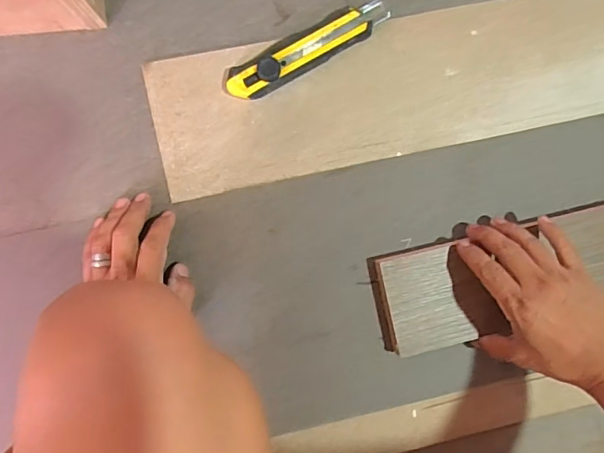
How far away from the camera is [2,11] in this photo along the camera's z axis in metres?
0.400

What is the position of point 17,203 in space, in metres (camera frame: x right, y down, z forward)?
(-0.263, -0.021, 0.454)

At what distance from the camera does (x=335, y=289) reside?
1.553ft

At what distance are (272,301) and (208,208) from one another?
0.107 meters

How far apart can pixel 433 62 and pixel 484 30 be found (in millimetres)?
60

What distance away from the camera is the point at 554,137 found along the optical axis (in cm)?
49.0

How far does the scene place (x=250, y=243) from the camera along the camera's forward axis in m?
0.465

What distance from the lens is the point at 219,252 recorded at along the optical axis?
461 millimetres

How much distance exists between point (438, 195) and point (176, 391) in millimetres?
325

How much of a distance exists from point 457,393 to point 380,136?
26.2cm

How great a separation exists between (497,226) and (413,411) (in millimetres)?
196

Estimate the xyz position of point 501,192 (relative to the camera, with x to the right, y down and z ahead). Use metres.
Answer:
(0.198, -0.034, 0.490)

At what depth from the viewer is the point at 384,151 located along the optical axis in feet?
1.556

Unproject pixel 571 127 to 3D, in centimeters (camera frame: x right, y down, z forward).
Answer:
(26.7, -9.8, 49.1)

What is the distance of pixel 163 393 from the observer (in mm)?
246

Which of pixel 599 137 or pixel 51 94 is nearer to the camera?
pixel 51 94

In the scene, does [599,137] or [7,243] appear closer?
[7,243]

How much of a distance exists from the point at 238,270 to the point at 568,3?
0.413 m

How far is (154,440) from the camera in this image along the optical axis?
0.240m

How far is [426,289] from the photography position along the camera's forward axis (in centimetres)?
45.8
